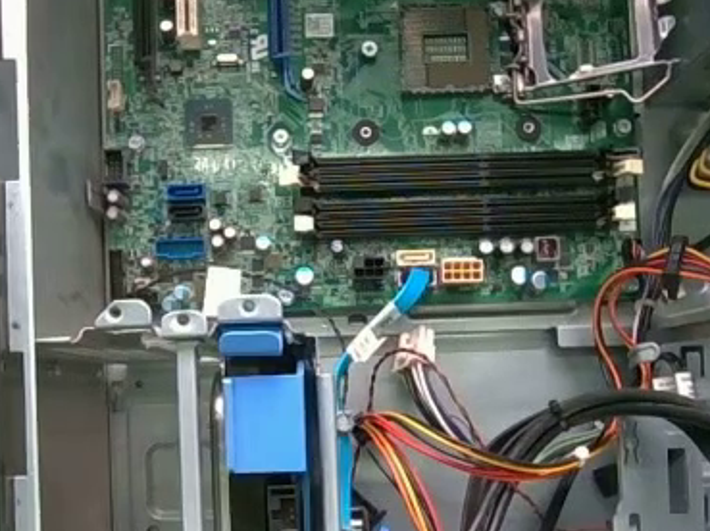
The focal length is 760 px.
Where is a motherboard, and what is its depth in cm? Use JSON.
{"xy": [322, 133], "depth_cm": 35.9}
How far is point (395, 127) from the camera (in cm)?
35.9
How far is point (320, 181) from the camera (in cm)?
35.0
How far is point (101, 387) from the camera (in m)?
0.355
